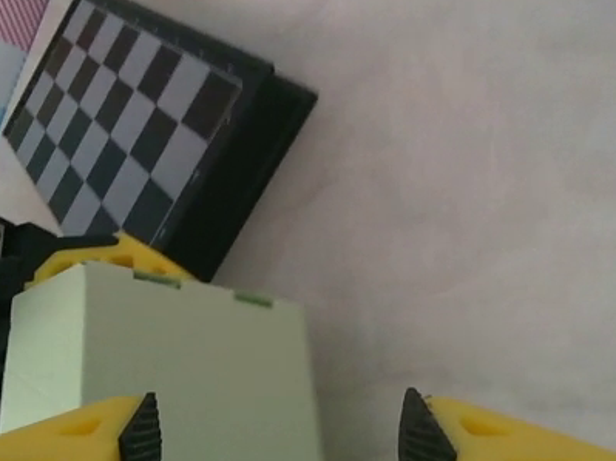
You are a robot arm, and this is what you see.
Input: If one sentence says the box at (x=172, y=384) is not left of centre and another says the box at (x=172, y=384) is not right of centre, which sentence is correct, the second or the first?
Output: The second
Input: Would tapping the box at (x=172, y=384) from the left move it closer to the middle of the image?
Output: Yes
